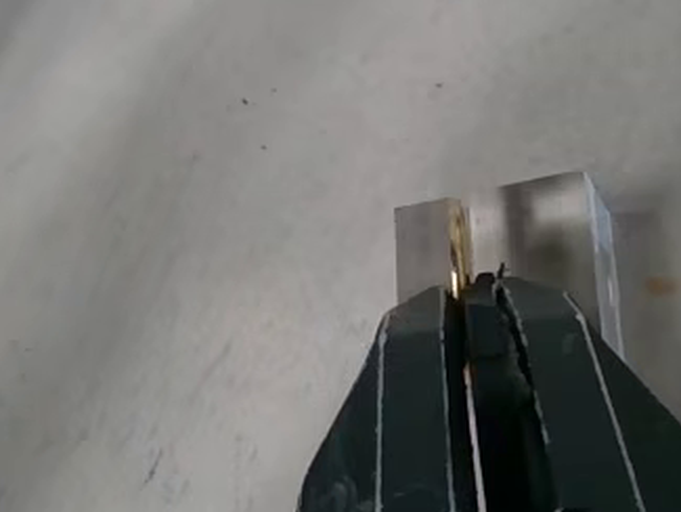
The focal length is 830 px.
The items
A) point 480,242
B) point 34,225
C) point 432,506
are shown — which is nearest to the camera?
point 432,506

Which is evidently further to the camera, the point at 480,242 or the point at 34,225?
the point at 34,225

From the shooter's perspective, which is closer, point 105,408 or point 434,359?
point 434,359

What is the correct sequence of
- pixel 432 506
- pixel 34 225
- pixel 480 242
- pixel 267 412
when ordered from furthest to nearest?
pixel 34 225 > pixel 267 412 > pixel 480 242 > pixel 432 506

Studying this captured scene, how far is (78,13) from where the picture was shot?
0.199 meters

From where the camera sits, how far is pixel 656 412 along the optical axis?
67 millimetres

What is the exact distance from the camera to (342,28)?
162 mm

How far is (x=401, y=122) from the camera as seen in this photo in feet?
0.489

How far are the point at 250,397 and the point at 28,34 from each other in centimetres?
11.6

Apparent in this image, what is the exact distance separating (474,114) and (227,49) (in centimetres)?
5.9

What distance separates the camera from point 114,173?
0.580 ft

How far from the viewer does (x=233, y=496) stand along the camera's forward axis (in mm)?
139

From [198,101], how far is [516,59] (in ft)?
0.221

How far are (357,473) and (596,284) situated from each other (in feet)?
0.182

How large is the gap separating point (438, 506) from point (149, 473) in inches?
3.82

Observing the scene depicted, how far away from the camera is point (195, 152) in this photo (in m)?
0.169

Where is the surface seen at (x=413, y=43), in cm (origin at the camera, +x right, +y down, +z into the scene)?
(1.4, -4.0, 15.3)

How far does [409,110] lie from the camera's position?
5.87 inches

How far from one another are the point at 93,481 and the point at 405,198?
0.254 feet

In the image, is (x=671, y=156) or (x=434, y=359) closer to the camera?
(x=434, y=359)

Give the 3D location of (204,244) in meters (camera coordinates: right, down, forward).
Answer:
(-0.026, -0.002, 0.160)

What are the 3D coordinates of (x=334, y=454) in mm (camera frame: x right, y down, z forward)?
(0, 17, 69)

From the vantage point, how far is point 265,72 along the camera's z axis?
16.7 cm
